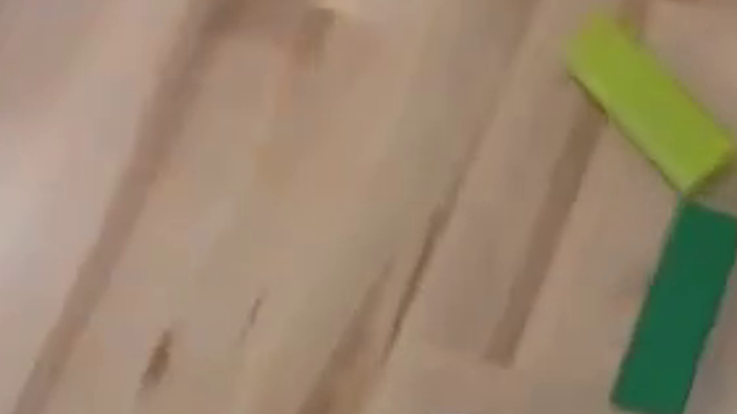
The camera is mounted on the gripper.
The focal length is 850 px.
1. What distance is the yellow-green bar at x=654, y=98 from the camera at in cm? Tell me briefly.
Estimated at 30.1 cm.
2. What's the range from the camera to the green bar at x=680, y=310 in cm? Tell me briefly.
The green bar at x=680, y=310 sits about 27.3 cm away.
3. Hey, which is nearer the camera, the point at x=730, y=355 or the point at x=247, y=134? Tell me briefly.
The point at x=730, y=355, I think.
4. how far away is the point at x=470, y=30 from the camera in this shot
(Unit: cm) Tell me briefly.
Roughly 34.5 cm from the viewpoint.
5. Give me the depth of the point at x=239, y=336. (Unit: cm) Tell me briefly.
Looks like 33.1 cm.
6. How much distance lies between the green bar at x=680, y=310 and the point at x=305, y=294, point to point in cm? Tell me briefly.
About 13.9 cm, straight-line.
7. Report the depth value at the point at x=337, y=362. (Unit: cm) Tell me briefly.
I'd estimate 31.6 cm.
